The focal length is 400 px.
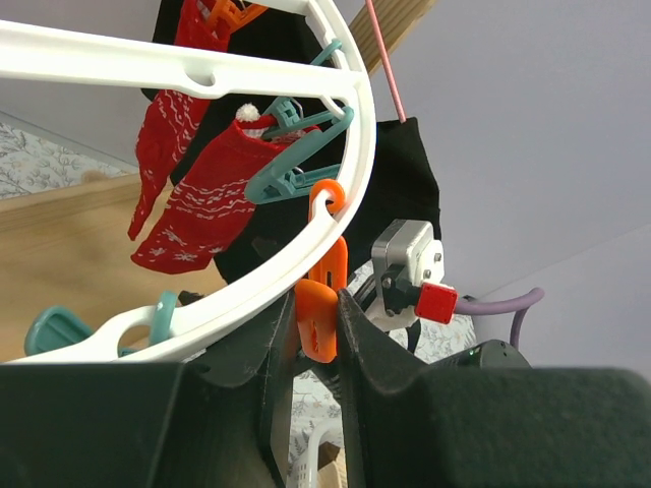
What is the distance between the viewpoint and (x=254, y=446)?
6.1 cm

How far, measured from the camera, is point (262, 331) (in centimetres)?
9.8

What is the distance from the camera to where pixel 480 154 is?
2.132ft

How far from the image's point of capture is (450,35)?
1.621ft

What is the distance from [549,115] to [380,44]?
0.373 metres

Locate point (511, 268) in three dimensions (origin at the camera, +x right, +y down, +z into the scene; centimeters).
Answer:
(45.5, 5.0, 93.3)

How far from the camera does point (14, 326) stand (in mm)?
444

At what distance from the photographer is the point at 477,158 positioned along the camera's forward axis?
2.159ft

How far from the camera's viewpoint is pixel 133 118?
1.943 ft

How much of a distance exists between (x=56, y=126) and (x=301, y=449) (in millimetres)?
605

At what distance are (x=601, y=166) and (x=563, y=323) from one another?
14.02 inches

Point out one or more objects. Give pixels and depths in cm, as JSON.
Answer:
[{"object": "orange clip", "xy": [316, 316], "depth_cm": 13.9}]

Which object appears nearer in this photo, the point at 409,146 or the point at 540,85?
the point at 409,146

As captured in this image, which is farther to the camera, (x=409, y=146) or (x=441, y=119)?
(x=441, y=119)

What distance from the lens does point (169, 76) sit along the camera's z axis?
0.123 meters

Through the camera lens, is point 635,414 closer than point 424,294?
Yes

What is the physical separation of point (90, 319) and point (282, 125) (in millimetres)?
416

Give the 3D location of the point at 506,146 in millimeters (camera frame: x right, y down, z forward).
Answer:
(303, -162, 637)
